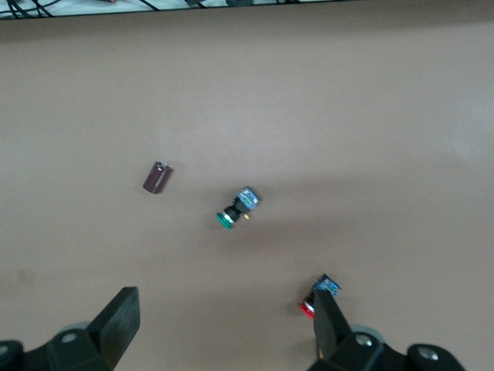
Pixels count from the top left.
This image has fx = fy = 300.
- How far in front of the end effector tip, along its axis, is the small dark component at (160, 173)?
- 36.0 cm
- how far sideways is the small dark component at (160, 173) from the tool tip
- 13.9 cm to the left
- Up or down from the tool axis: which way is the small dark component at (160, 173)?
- up
